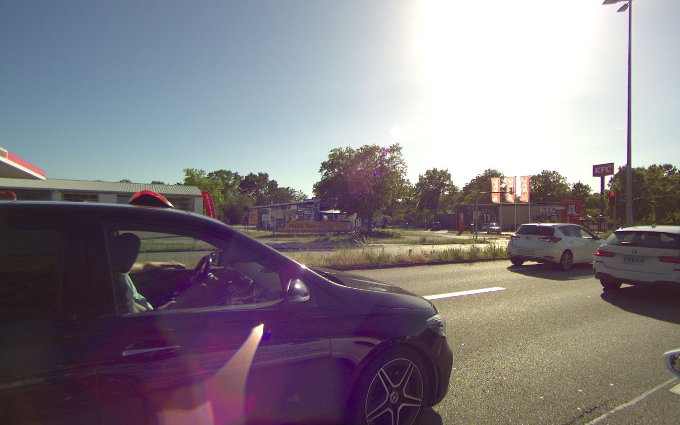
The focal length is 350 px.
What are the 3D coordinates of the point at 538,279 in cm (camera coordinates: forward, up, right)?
(869, -156, 488)

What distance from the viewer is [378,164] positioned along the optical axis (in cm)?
2972

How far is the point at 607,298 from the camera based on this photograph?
265 inches

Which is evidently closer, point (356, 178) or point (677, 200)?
point (356, 178)

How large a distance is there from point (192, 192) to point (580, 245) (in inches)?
2037

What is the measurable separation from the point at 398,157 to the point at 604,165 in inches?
2784

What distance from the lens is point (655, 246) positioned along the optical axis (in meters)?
6.51

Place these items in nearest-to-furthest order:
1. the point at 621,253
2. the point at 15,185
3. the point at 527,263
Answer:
the point at 621,253, the point at 527,263, the point at 15,185

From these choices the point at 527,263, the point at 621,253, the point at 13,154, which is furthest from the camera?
the point at 13,154

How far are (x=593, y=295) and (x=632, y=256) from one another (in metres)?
1.01

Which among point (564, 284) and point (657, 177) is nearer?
point (564, 284)

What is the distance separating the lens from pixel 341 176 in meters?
33.5

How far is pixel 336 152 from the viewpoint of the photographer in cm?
3204

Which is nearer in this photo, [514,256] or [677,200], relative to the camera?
[514,256]

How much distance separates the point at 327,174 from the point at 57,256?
28.0 meters

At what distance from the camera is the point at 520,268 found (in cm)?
1043

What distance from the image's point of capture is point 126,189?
159 feet

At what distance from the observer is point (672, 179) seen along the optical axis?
230ft

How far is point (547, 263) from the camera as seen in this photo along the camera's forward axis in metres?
11.8

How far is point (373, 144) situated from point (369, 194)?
13.7 ft

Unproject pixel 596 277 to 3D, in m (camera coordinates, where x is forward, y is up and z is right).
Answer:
(7.22, -1.23, 5.26)

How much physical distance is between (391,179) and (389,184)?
1.03 meters

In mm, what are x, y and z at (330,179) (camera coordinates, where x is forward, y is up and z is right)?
(31962, 3182, -1059)
